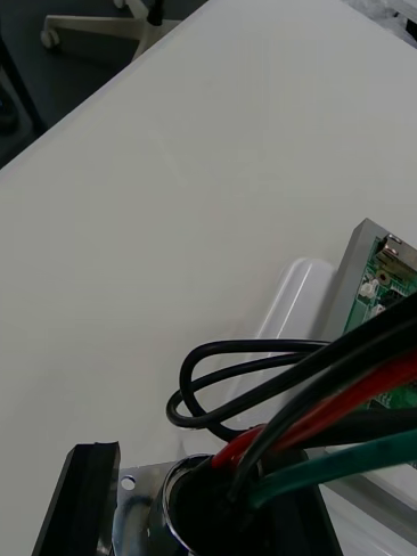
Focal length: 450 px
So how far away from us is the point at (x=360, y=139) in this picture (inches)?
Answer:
Depth: 22.1 in.
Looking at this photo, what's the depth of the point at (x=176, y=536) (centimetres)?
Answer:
The point at (x=176, y=536) sits about 9.0 cm away.
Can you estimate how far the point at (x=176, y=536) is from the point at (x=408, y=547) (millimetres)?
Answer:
approx 191 mm
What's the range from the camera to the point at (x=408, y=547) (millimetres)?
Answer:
Maybe 227 mm.
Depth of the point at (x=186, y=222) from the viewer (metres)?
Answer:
Roughly 0.418 m.
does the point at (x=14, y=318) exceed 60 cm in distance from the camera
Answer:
No.
